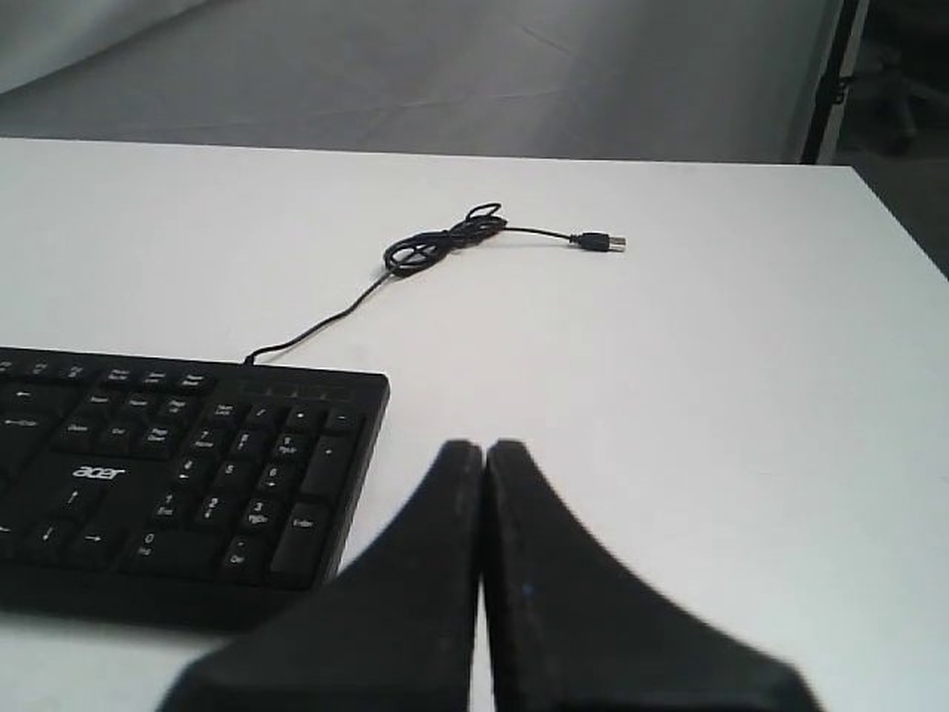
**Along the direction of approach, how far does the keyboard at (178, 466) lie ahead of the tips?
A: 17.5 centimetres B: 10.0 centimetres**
A

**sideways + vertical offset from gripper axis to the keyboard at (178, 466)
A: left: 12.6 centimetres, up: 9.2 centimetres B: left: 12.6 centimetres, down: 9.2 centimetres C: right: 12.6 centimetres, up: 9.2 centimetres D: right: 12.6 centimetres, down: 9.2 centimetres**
B

